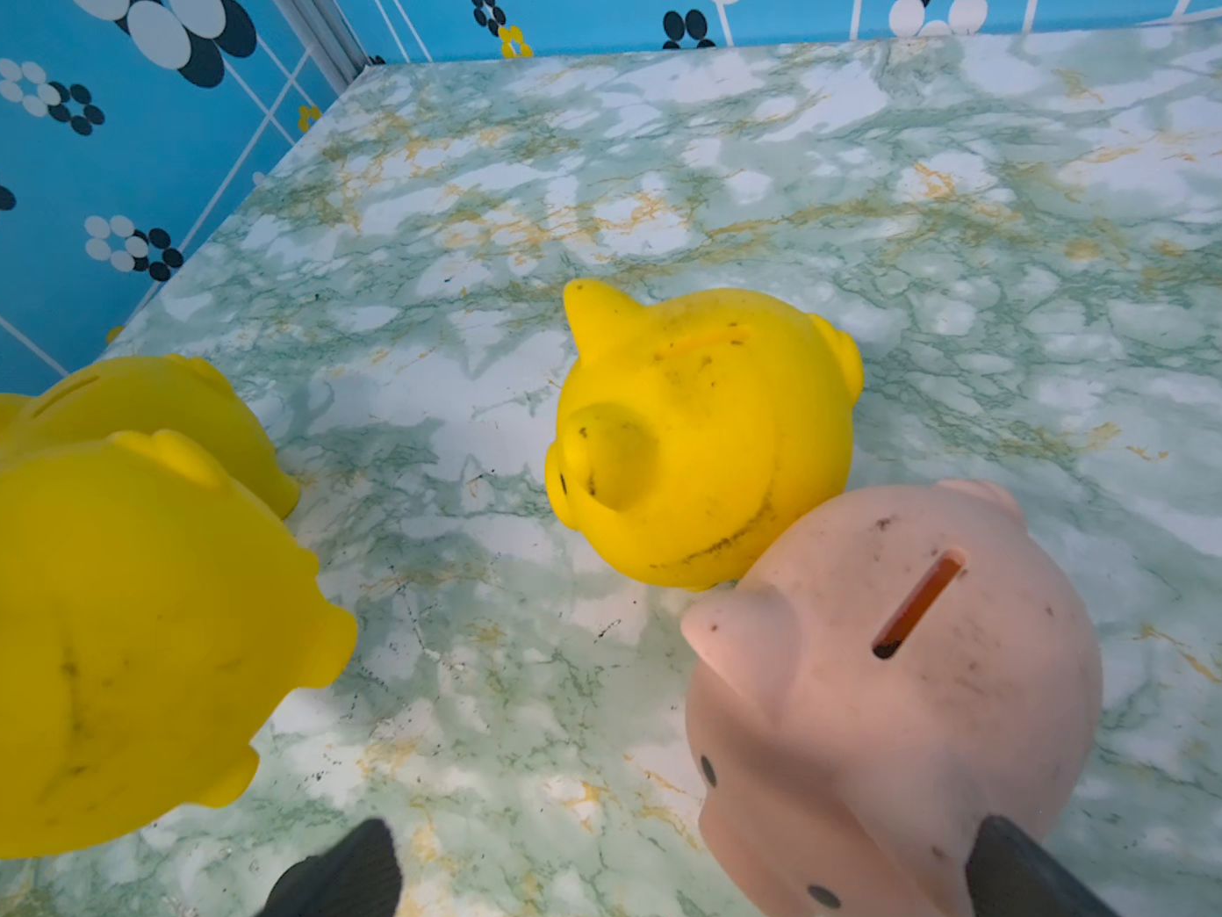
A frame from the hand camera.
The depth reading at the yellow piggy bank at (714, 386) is 185 mm.
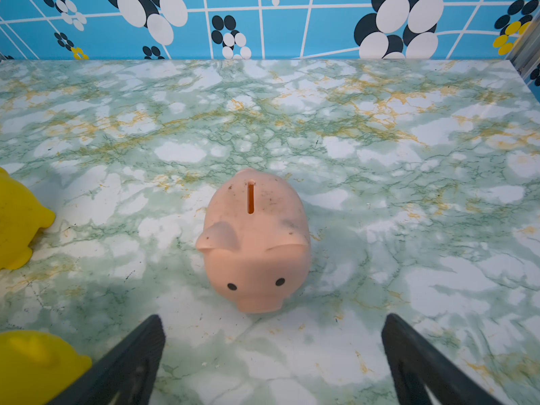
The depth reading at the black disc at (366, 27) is 425 mm.
